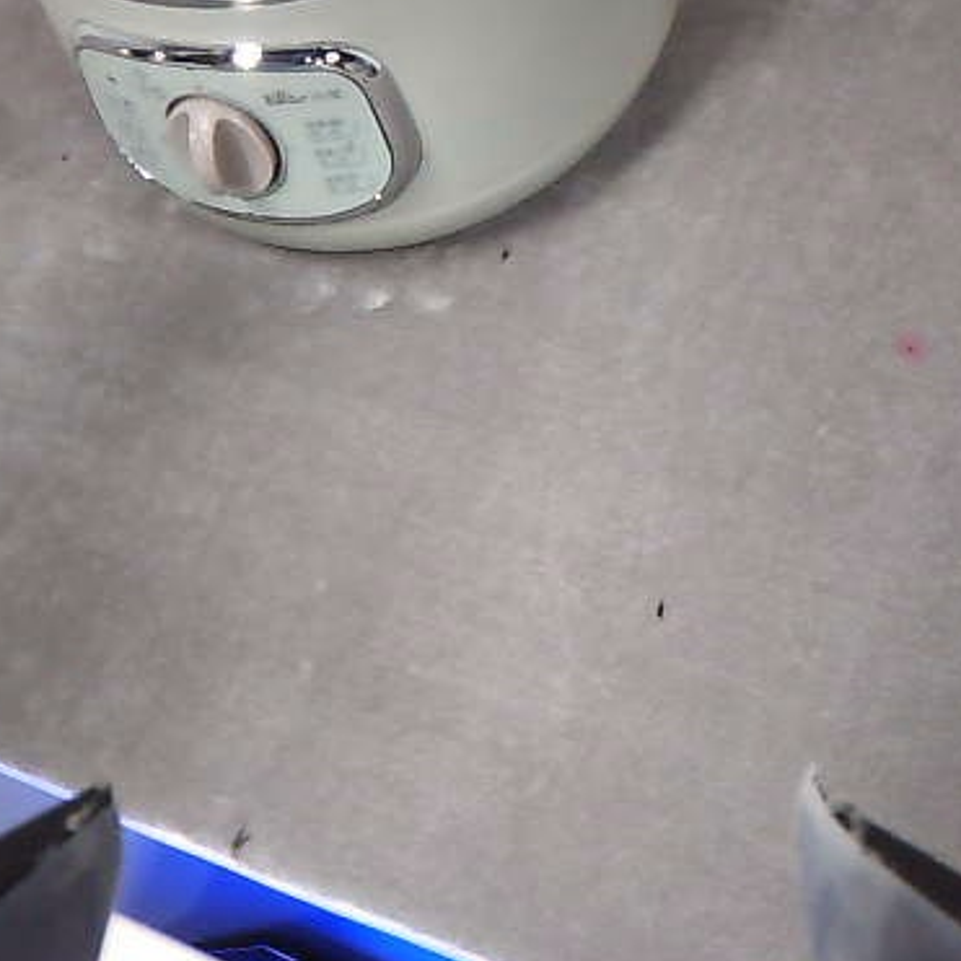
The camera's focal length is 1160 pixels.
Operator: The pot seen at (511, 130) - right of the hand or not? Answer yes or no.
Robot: Yes
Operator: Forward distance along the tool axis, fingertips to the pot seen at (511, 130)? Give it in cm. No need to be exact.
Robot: 34
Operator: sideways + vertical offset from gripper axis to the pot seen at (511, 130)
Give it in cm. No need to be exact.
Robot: right: 1 and up: 7
